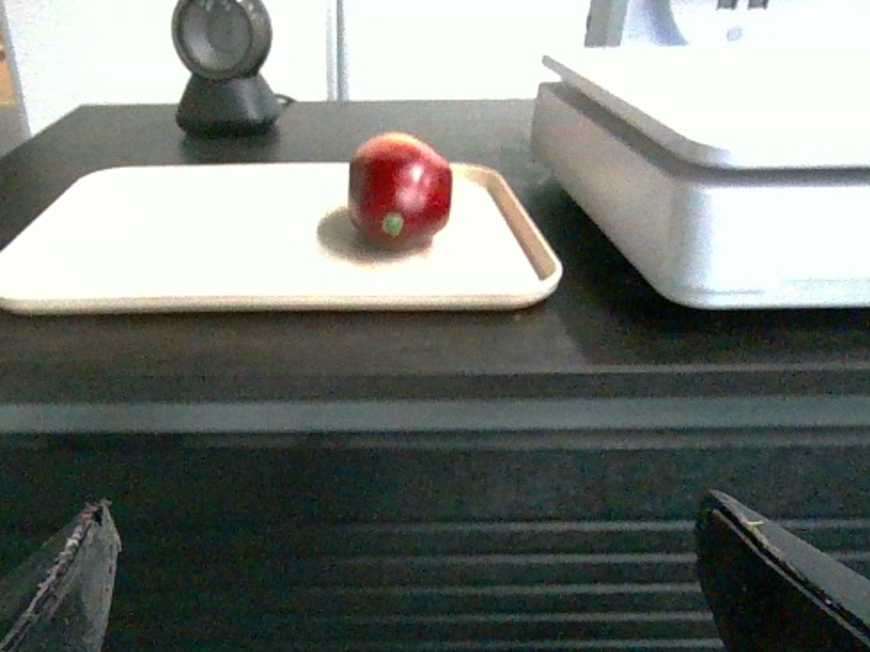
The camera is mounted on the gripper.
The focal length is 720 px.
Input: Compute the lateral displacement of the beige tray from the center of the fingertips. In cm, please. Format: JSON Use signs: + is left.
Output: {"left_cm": 5.0}
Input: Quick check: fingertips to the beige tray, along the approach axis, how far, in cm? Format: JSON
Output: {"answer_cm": 34.7}
